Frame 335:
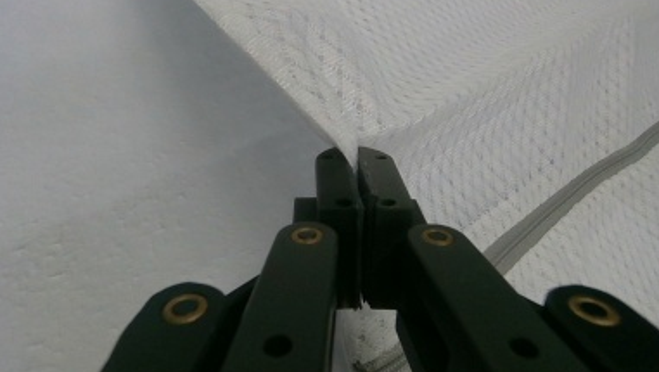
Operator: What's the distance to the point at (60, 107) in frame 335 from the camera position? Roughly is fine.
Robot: approximately 12 cm
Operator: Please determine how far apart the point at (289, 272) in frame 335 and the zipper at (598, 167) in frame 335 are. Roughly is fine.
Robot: approximately 20 cm
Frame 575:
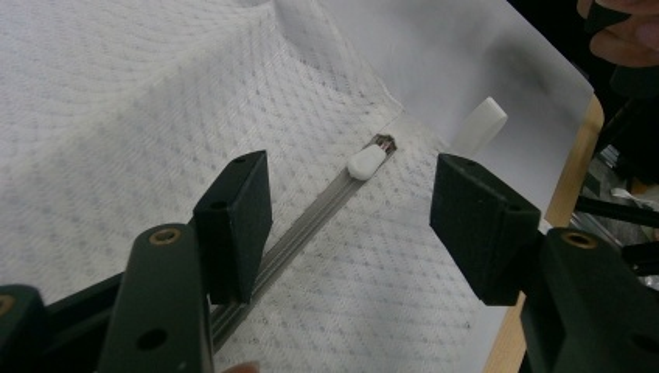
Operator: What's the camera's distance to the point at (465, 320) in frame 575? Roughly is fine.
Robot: approximately 14 cm
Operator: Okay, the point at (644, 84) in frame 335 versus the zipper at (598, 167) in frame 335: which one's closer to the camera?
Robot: the zipper at (598, 167) in frame 335
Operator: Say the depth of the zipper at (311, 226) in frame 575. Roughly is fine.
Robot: approximately 13 cm
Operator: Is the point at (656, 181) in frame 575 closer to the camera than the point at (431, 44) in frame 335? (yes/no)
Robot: no
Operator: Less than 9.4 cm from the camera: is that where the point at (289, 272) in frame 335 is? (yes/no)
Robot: yes
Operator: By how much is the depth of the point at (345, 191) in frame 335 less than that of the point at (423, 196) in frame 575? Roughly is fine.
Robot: 5 cm
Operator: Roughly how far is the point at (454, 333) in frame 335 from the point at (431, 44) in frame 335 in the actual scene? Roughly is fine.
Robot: approximately 16 cm
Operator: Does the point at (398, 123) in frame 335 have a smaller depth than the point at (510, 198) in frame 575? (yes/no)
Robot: no
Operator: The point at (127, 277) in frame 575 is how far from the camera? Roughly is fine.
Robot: approximately 6 cm
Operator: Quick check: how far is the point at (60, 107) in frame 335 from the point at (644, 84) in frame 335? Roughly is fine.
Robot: approximately 30 cm
